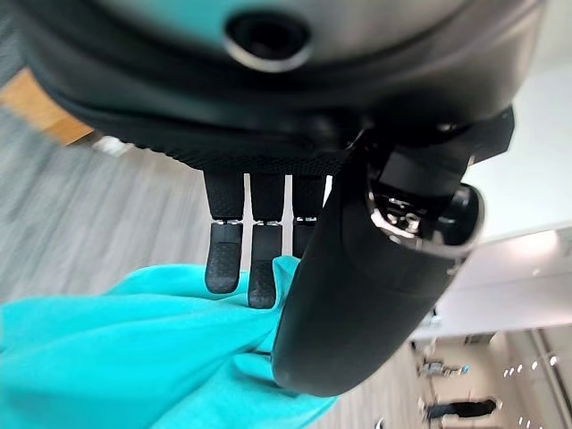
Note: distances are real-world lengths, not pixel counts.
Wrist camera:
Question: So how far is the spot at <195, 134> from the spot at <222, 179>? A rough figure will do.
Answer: Measured point to point, the spot at <195, 134> and the spot at <222, 179> are 7 centimetres apart.

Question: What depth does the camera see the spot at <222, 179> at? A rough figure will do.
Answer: Along the camera's viewing axis, the spot at <222, 179> is 13 centimetres out.

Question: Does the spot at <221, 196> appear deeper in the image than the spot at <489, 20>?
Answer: yes

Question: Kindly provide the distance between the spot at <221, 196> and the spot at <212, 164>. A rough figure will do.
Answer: A string stretched from the spot at <221, 196> to the spot at <212, 164> would measure 4 centimetres.

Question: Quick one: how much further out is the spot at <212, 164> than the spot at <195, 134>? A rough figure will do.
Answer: The extra depth of the spot at <212, 164> over the spot at <195, 134> is 4 centimetres.

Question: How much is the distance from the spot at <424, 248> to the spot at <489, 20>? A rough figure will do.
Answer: In the real scene, the spot at <424, 248> and the spot at <489, 20> are separated by 4 centimetres, point to point.

